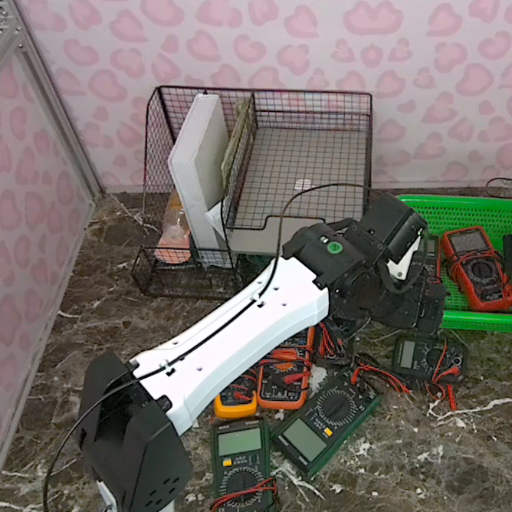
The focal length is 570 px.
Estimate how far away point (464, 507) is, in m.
0.825
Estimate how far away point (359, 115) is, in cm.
108.1
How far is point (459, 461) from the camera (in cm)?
86.7
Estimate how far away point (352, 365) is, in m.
0.961
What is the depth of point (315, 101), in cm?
106.5
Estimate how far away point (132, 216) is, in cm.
120.3
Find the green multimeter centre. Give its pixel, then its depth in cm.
(333, 411), 88.7 cm
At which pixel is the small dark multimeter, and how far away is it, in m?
(436, 359), 0.920 m
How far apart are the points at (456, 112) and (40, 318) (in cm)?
89.0
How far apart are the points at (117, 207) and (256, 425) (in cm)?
59.1
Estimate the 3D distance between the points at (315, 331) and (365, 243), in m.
0.401
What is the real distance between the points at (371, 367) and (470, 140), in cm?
52.8
